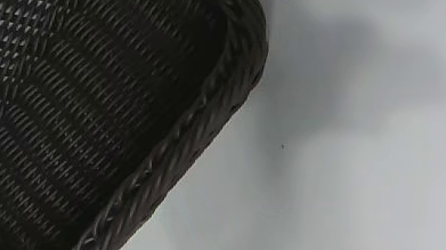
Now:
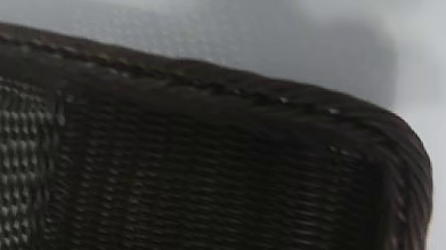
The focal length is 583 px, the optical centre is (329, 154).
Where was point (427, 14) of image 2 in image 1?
[443, 20]
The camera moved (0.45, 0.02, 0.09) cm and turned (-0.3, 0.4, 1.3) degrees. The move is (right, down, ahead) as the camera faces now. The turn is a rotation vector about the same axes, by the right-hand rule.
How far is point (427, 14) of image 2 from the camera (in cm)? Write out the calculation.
Match in image 1: (443, 20)
Lens distortion: small
With the camera's turn undone = (443, 20) rotated by (0.3, -0.4, -1.3) degrees = (436, 14)
Shift in x = 436 − 427 = 9 px, too small to triangulate
Estimated depth ≈ 30.3 cm
